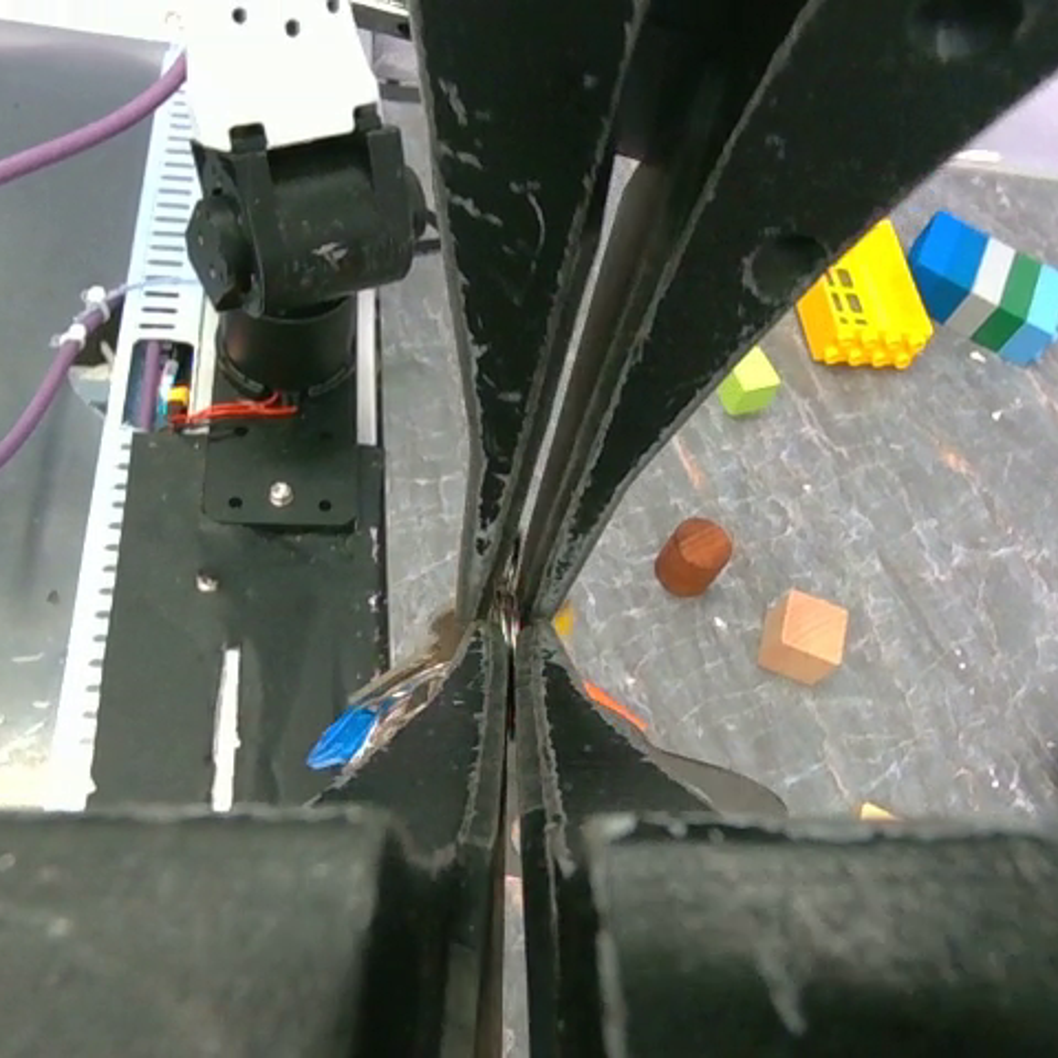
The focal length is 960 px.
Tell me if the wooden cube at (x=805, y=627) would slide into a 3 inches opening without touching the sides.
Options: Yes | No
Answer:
Yes
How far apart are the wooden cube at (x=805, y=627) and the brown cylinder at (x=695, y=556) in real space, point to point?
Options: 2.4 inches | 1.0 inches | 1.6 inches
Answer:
2.4 inches
